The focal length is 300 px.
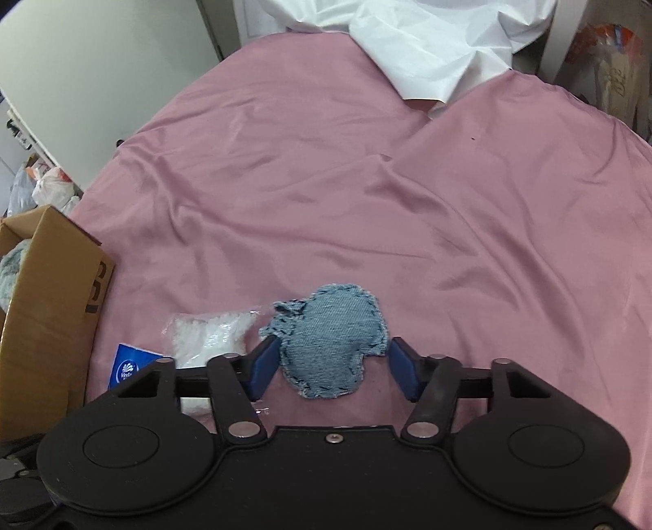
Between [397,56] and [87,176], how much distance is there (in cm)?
130.3

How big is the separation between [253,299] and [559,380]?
0.19 meters

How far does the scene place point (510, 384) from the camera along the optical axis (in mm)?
77

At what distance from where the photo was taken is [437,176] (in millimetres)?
210

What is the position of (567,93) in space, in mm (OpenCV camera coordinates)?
(281, -211, 238)

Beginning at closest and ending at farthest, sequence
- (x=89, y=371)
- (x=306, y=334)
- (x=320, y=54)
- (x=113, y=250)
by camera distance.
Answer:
(x=306, y=334), (x=89, y=371), (x=113, y=250), (x=320, y=54)

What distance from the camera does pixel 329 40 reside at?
35.1 cm

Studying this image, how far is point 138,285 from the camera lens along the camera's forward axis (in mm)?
214

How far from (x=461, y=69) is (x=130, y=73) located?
1.32m

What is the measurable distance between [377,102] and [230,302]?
231 mm

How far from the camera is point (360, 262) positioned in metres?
0.19

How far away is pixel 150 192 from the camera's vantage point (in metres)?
0.25

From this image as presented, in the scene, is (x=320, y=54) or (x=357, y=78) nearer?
(x=357, y=78)

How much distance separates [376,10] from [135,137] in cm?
40.3

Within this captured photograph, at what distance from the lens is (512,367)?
8.0 cm

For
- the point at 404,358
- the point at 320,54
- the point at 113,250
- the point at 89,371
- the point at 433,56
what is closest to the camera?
the point at 404,358

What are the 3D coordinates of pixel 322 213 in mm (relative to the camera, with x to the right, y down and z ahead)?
(-9, -39, 213)

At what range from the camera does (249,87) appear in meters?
0.32

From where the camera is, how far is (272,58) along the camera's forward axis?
0.35 m

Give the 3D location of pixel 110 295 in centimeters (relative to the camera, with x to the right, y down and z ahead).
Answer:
(-20.1, 2.4, 21.8)

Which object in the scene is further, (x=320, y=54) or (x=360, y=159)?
(x=320, y=54)

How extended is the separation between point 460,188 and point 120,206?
327 millimetres

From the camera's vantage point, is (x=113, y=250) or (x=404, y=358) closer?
(x=404, y=358)
